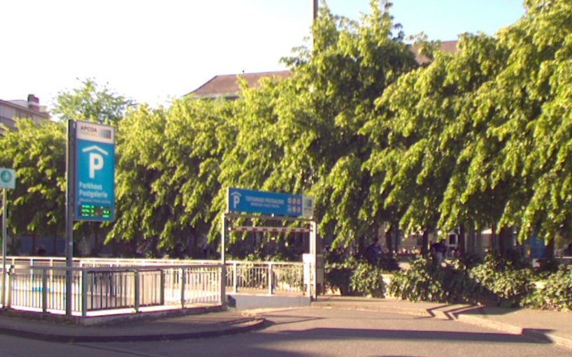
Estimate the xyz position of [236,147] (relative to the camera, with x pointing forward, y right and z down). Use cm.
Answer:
(2391, -169, -100)

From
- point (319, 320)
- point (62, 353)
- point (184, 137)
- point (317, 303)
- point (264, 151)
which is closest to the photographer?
point (62, 353)

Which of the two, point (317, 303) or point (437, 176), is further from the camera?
point (317, 303)

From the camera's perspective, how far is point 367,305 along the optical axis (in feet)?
59.3

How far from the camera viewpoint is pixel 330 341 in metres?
11.6

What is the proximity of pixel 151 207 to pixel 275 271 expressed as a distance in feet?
31.9

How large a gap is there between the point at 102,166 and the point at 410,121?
7.64 m

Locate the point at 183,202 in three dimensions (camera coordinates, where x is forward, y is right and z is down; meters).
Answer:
(26.91, -3.98, 0.93)

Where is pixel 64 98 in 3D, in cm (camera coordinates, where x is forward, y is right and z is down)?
(5261, -1681, -587)

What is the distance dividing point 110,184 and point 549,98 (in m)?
9.72

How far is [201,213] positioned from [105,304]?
1350 cm

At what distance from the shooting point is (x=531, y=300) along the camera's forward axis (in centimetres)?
1567

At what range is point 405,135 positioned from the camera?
17.7 meters

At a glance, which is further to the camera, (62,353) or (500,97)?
(500,97)

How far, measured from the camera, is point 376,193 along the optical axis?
18.4 m

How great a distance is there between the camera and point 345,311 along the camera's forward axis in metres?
18.0

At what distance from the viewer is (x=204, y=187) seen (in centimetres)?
2619

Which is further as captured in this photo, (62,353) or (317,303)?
(317,303)

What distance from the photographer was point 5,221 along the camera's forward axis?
33.4 metres

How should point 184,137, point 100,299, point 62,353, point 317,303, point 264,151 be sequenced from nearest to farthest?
point 62,353 → point 100,299 → point 317,303 → point 264,151 → point 184,137

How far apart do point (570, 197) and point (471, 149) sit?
240 cm

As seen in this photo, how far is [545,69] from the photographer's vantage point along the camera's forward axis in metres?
14.3

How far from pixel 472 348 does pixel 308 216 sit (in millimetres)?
8728
